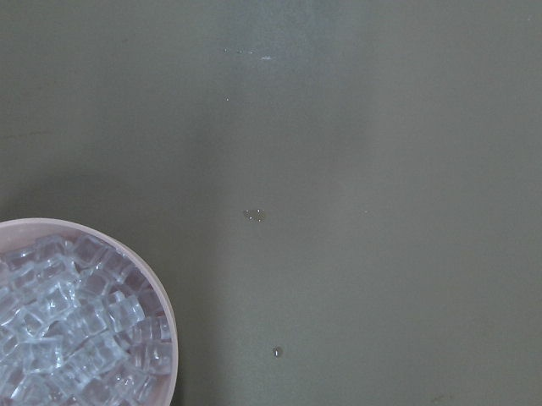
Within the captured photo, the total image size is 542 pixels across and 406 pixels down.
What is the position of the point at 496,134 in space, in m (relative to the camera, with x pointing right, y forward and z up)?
(0.226, 0.393, 0.067)

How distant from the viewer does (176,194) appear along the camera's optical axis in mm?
379

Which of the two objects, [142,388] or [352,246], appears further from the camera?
[352,246]

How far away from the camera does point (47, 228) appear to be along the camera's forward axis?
0.986ft

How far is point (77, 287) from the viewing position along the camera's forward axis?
0.314 metres

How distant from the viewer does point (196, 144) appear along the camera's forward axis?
38.1cm

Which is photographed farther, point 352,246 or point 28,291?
point 352,246

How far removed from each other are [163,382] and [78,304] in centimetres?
9.2

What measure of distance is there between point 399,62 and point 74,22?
0.321 meters

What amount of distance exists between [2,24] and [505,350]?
1.928 feet

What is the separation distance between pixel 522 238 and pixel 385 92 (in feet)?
0.655

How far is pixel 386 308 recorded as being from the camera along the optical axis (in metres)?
0.384

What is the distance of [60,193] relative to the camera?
1.229ft

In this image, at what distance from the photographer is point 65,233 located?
1.028ft

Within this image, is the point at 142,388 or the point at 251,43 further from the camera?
the point at 251,43

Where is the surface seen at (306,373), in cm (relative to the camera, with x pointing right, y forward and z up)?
(3.3, 37.9, -16.7)

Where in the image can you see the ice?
(67, 334)

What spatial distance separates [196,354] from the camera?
37.5cm
